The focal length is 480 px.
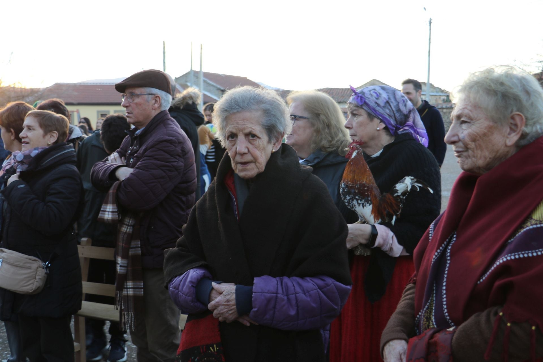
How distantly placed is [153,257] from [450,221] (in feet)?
7.15

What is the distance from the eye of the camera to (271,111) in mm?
2242

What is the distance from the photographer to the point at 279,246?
2105 millimetres

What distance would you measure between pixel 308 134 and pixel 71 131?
269cm

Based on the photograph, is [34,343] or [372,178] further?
[34,343]

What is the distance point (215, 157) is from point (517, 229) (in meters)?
6.27

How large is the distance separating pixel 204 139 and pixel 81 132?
9.18ft

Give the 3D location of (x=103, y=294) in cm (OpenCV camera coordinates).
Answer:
(-131, 88, 374)

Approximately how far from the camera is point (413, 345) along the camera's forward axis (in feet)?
5.88

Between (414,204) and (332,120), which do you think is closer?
(414,204)

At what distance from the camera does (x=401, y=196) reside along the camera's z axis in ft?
8.63

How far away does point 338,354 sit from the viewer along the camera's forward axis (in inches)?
108

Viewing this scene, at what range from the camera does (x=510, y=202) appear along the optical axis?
1.68m

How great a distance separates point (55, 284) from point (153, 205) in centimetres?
92

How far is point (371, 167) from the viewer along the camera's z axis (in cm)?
283

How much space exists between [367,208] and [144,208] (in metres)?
1.54

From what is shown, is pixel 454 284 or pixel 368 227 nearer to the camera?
pixel 454 284

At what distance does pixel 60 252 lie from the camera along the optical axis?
11.4ft

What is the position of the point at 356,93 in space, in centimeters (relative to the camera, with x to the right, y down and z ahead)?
(51, -53, 290)

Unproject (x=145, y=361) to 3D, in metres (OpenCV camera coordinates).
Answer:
(-0.93, 1.32, 3.54)

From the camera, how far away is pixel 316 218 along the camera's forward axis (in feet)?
6.93

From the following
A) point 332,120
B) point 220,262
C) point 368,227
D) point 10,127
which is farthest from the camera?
point 10,127

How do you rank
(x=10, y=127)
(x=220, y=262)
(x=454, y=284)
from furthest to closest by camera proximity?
(x=10, y=127) → (x=220, y=262) → (x=454, y=284)
